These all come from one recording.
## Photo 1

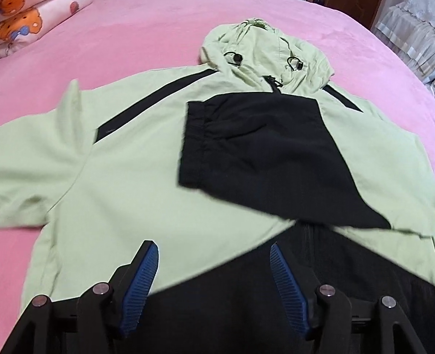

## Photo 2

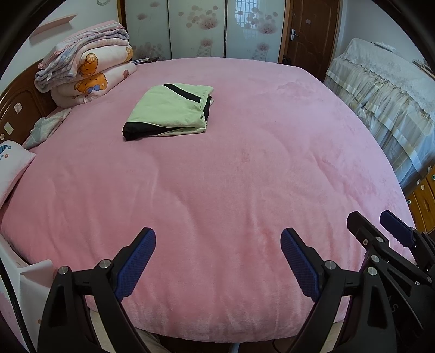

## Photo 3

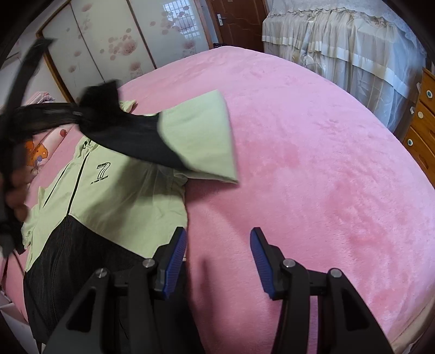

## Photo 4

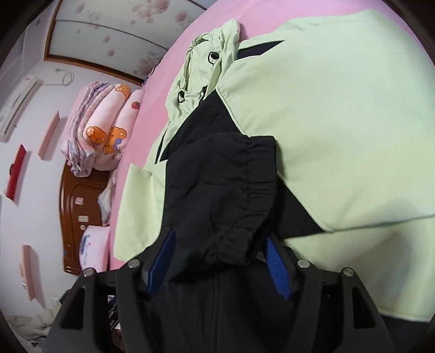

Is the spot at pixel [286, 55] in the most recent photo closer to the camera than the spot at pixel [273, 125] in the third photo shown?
Yes.
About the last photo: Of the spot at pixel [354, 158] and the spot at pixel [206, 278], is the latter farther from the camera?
Yes.
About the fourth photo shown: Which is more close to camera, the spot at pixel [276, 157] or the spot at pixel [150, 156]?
The spot at pixel [276, 157].
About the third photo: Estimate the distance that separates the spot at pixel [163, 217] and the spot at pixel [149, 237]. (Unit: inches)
Approximately 1.1 inches.
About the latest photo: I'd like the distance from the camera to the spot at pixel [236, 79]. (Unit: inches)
Approximately 7.1 inches.
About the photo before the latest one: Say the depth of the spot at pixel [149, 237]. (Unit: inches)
Approximately 6.3 inches.
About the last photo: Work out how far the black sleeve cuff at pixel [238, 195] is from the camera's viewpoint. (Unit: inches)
Approximately 5.2 inches.
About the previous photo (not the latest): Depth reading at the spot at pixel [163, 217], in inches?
Approximately 6.8 inches.
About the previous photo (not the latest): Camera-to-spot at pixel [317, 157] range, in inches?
Approximately 7.0 inches.
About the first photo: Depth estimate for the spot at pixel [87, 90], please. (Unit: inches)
Approximately 12.0 inches.
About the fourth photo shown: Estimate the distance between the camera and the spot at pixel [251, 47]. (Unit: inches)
Approximately 6.6 inches.
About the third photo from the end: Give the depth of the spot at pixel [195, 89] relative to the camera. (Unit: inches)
Approximately 22.5 inches.
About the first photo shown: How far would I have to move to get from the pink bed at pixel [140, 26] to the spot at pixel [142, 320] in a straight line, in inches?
Approximately 25.5 inches.
